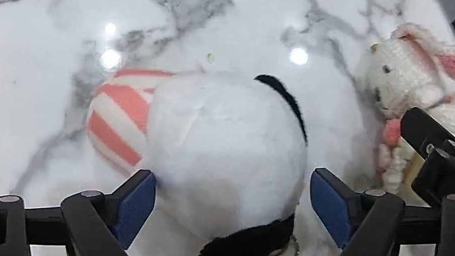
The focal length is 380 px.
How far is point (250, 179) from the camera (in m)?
0.15
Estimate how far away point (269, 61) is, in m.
0.26
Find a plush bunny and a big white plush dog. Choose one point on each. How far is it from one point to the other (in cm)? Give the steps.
Plush bunny: pixel (407, 66), depth ≈ 22.3 cm
Big white plush dog: pixel (220, 143), depth ≈ 15.0 cm
Gap in the image plane ≈ 12.2 cm
Depth gap = 22.3 - 15.0 = 7.3 cm
Straight-line distance = √(gap in the image plane² + depth gap²) = √(12.2² + 7.3²) = 14.2 cm
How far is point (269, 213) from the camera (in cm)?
15.1
